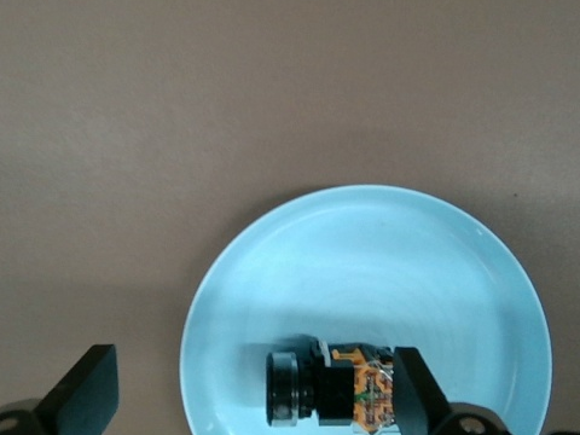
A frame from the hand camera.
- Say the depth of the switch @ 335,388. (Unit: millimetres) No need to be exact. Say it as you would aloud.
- Two hundred twenty-eight millimetres
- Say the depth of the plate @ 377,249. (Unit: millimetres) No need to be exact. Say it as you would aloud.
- Two hundred forty-six millimetres
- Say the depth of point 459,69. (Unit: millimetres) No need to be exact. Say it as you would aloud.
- Two hundred forty-five millimetres
